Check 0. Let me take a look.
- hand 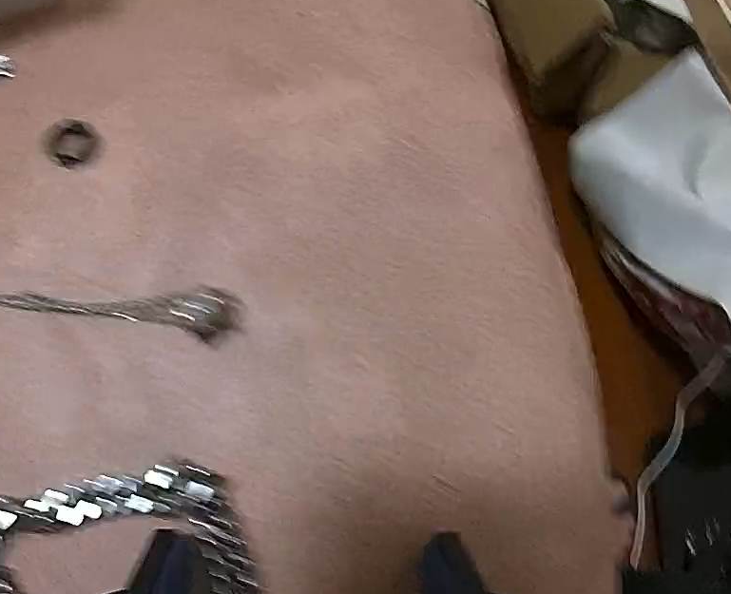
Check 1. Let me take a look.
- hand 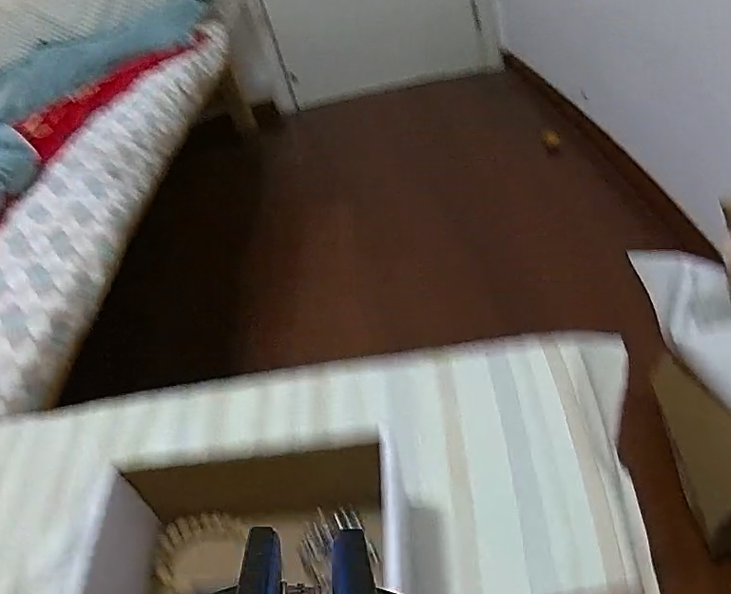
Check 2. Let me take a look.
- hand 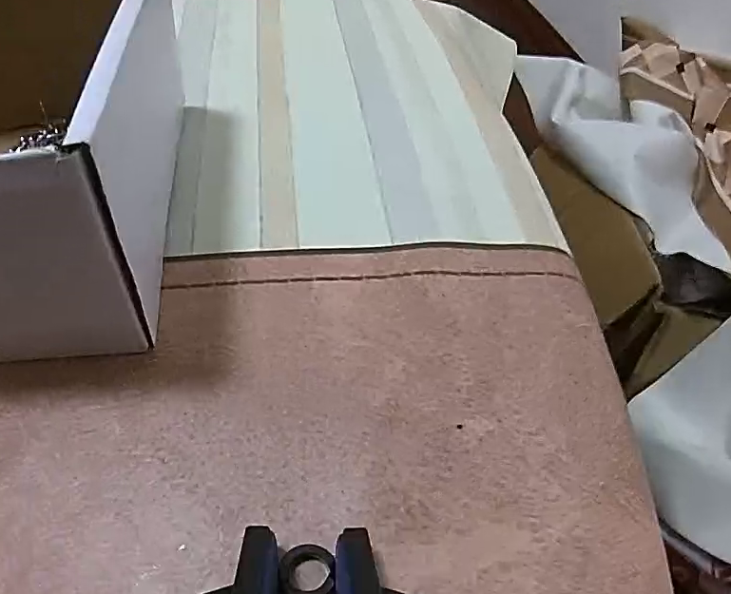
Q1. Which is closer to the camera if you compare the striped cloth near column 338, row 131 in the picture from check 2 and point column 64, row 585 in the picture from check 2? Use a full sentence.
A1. Between the striped cloth near column 338, row 131 in the picture from check 2 and point column 64, row 585 in the picture from check 2, the one more in the foreground is point column 64, row 585 in the picture from check 2.

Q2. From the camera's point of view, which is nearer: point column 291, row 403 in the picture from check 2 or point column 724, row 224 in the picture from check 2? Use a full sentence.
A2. Of point column 291, row 403 in the picture from check 2 and point column 724, row 224 in the picture from check 2, the lower depth value goes to point column 291, row 403 in the picture from check 2.

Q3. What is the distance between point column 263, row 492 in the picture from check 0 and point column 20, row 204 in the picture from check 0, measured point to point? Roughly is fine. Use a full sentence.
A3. A straight line from point column 263, row 492 in the picture from check 0 to point column 20, row 204 in the picture from check 0 would be 10 cm long.

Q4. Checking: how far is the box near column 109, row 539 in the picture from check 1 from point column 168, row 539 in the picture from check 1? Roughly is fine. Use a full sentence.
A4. The vector from the box near column 109, row 539 in the picture from check 1 to point column 168, row 539 in the picture from check 1 has a length of 6 cm.

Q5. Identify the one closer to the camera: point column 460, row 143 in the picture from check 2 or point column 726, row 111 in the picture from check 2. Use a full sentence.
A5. From the camera's viewpoint, the closer of point column 460, row 143 in the picture from check 2 and point column 726, row 111 in the picture from check 2 is point column 460, row 143 in the picture from check 2.

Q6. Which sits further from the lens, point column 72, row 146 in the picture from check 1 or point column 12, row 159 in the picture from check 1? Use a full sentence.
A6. Of point column 12, row 159 in the picture from check 1 and point column 72, row 146 in the picture from check 1, the more distant from the viewpoint is point column 72, row 146 in the picture from check 1.

